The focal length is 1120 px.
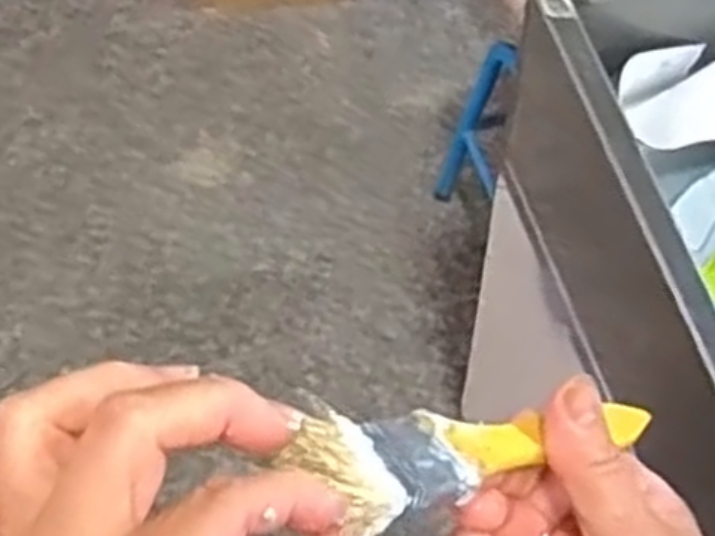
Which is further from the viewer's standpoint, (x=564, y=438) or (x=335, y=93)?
(x=335, y=93)

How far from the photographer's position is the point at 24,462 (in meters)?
0.295

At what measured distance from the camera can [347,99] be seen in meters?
1.762

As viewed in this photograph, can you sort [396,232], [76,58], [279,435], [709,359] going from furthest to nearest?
[76,58] → [396,232] → [709,359] → [279,435]

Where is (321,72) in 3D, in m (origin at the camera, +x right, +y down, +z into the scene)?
(-0.056, -0.308, 1.789)

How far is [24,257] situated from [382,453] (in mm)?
1456

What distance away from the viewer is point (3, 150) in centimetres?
177.7

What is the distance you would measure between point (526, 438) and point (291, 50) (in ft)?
5.202

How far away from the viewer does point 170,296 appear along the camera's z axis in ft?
5.493

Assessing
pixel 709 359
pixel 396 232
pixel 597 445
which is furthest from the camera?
pixel 396 232

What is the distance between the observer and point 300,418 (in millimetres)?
322

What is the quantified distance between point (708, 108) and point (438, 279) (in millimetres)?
860

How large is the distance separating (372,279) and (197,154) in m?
0.358

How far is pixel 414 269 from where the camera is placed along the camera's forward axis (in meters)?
1.672

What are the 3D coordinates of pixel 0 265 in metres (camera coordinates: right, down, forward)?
(-0.524, -0.004, 1.708)

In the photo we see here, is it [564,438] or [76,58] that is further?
[76,58]

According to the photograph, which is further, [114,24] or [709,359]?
[114,24]

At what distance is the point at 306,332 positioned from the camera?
164.2 centimetres

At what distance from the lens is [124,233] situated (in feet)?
5.635

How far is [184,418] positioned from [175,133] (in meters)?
1.557

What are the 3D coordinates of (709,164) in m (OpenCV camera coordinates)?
(0.273, -0.080, 0.854)

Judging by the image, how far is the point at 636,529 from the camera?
35.0 centimetres
